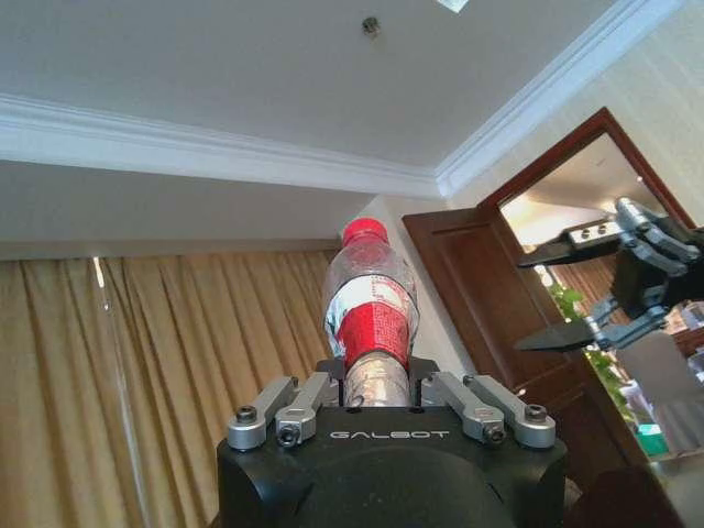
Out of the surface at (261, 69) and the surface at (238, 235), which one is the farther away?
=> the surface at (238, 235)
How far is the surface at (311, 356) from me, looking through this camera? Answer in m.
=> 2.73m
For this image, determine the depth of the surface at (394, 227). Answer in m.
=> 2.52m
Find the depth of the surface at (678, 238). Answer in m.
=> 0.26m
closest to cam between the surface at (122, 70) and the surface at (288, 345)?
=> the surface at (122, 70)
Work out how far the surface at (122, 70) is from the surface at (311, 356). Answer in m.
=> 1.83m
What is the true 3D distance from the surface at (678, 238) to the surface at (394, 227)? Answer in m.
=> 2.27m
